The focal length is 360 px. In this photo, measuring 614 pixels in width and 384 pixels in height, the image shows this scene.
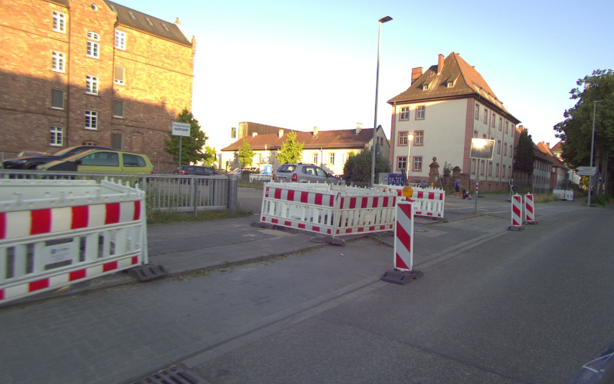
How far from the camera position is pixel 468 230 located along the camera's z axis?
36.5 feet

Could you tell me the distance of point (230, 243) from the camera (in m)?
7.01

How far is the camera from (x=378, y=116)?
640 inches

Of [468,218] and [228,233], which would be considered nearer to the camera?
[228,233]

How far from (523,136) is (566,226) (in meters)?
67.1

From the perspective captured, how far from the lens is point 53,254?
5757 mm

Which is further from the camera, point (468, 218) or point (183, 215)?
point (468, 218)

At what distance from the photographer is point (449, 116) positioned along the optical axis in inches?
1767

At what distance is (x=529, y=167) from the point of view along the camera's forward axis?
2790 inches

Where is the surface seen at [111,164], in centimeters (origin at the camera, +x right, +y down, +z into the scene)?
(-660, -89, 1212)

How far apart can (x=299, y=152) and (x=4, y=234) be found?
175 feet

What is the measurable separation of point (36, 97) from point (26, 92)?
3.12ft

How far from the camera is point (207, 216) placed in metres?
9.87

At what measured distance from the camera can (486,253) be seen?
7.94 meters

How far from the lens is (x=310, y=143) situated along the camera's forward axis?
6104 centimetres

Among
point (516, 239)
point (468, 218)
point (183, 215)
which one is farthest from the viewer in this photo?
point (468, 218)

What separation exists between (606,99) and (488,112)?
14906 mm

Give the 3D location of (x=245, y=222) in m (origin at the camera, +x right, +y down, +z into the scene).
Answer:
(-1.67, 0.78, 9.71)

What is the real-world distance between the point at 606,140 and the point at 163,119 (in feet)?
159

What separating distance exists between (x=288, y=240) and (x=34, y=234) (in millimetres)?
4724

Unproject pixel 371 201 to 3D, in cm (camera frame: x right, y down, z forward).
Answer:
(152, 20, 847)

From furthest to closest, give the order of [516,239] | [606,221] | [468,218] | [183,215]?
[606,221] → [468,218] → [516,239] → [183,215]
